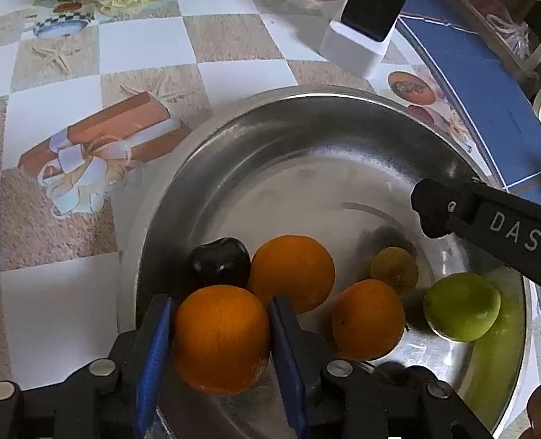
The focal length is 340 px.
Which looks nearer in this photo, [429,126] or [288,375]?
[288,375]

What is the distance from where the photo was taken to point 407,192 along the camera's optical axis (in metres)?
0.206

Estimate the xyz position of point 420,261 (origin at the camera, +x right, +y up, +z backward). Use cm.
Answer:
(9.1, -2.5, -19.1)

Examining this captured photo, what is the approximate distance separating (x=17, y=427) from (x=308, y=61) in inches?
10.37

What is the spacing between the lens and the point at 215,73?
20.7 cm

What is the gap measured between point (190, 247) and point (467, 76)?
33.7 cm

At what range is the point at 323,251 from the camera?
5.64 inches

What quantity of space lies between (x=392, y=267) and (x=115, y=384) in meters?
0.134

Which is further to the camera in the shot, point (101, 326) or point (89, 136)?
point (89, 136)

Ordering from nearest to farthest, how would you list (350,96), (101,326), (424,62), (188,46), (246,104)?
(101,326), (246,104), (350,96), (188,46), (424,62)

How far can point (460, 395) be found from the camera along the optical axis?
0.163 m

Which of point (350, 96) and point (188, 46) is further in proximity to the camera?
point (188, 46)

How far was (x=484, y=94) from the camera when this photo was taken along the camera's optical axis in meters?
0.296

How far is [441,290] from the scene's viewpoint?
0.520 feet

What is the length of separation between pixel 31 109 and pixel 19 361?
14.9 centimetres

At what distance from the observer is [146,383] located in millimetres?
69

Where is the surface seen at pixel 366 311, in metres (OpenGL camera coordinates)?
(0.042, -0.039, -0.138)

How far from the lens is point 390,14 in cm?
19.9

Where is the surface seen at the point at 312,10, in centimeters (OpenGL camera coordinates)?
(4.5, 18.9, -26.8)

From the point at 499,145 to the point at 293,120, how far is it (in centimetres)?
22.5

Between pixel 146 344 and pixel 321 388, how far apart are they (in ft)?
0.149

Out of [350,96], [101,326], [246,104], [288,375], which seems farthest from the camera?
[350,96]

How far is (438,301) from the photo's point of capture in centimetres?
15.6
